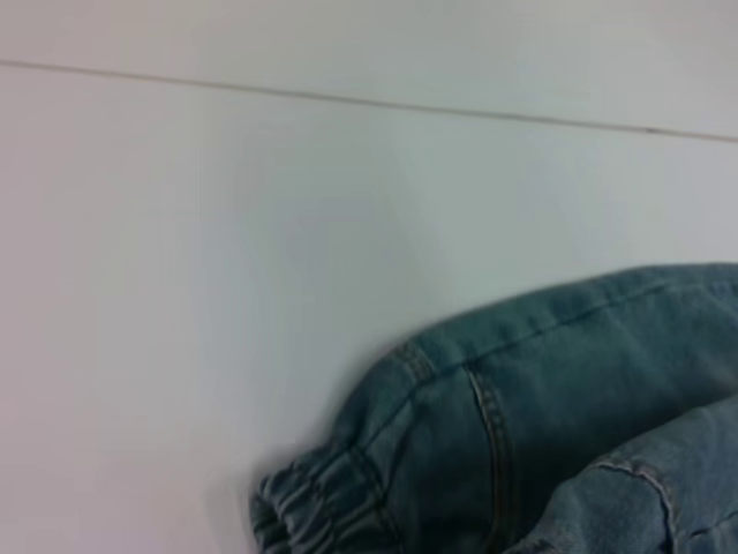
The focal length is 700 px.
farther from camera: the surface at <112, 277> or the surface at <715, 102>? the surface at <715, 102>
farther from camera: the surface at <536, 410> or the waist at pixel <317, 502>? the surface at <536, 410>
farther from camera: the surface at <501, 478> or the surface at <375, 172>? the surface at <375, 172>
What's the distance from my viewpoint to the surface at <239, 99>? 35.4 cm
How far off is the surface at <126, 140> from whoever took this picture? 31.1 cm
